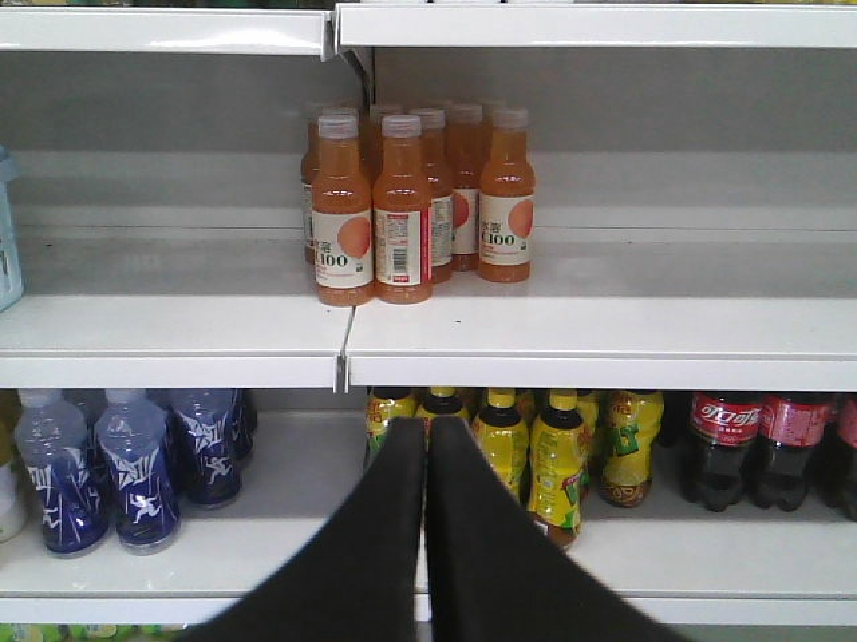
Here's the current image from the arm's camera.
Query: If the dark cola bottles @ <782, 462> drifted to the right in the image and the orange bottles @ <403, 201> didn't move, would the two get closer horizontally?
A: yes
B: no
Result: B: no
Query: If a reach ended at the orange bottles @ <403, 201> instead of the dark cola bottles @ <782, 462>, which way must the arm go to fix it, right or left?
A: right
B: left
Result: A: right
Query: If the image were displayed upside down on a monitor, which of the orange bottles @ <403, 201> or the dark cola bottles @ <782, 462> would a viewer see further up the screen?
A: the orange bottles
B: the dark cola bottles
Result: B: the dark cola bottles
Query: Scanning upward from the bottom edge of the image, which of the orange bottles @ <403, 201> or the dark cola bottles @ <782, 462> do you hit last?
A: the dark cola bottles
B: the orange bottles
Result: B: the orange bottles
